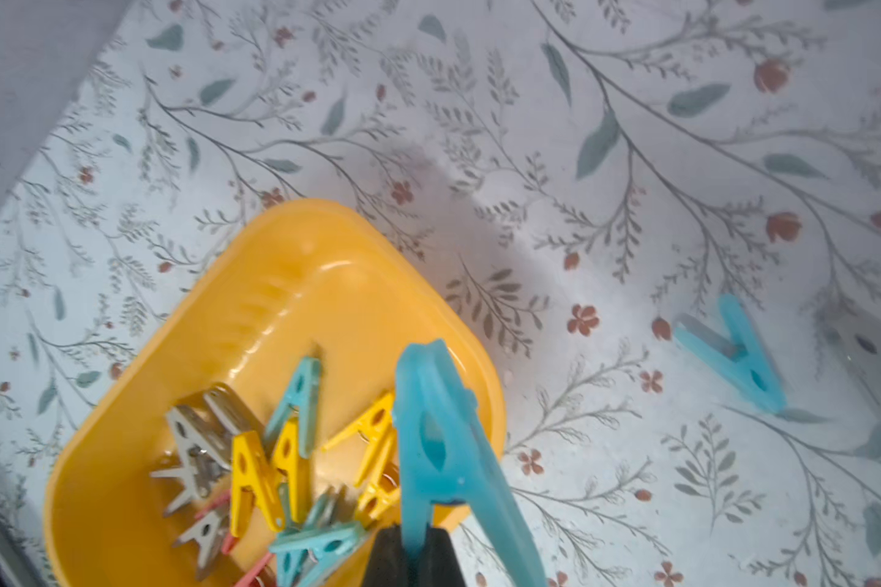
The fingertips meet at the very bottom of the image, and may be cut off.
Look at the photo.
Forward distance along the gripper's axis, fingertips to the teal-blue plastic clothespin at pixel (439, 444) (mm)?
6 mm

Is the pointing axis of your fingers within 38 mm of the teal-blue plastic clothespin at pixel (439, 444)?
Yes

